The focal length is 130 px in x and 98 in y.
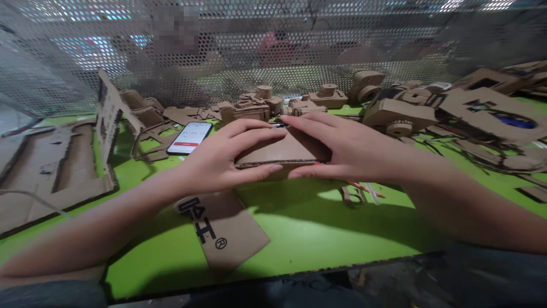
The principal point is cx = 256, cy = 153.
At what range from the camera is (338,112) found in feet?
1.61

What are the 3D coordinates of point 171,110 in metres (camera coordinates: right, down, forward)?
(-0.311, -0.207, 0.489)

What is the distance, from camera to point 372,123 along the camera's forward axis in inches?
14.98

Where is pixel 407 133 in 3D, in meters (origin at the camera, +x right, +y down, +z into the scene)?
(0.383, -0.065, 0.341)

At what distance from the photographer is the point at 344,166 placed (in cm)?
12.6

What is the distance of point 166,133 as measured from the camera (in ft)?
1.34

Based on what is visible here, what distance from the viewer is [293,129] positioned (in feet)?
0.51

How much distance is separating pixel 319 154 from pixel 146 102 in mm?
540

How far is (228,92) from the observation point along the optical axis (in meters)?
0.58

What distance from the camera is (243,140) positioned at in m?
0.13

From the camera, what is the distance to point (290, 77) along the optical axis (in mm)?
688

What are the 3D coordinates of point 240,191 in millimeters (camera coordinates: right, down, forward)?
(-32, 101, 264)

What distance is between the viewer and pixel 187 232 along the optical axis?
208 millimetres
